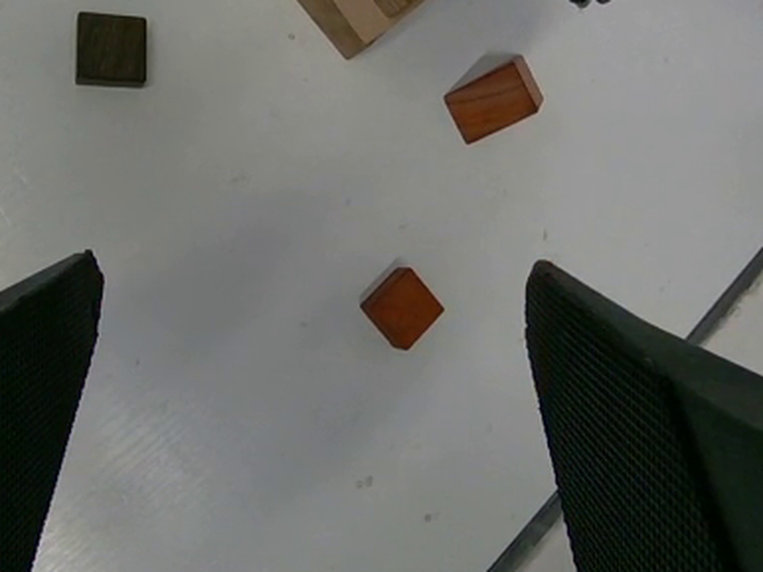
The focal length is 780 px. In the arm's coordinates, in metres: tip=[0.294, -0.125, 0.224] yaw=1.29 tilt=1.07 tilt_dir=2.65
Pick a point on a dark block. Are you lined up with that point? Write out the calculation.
Dark block: pixel (111, 40)
Where the gripper would land if lowered vertically: (156, 281)
Gap right in the image: about -0.027 m
Gap up in the image: about 0.105 m
Image right, in the arm's axes = (cos(yaw), sin(yaw)) = (cos(1.29), sin(1.29)) = (0.277, 0.961)
Image up, in the arm's axes = (-sin(yaw), cos(yaw)) = (-0.961, 0.277)
Move = gap right * image right + gap up * image up = -0.027 * (0.277, 0.961) + 0.105 * (-0.961, 0.277) = (-0.108, 0.003) m
New position = tip + move = (0.294, -0.125) + (-0.108, 0.003) = (0.186, -0.122) m
Distance to move = sqrt((-0.108)^2 + 0.003^2) = 0.108 m
Lined up (within 0.02 m)? 0.108 >= 0.02, so no
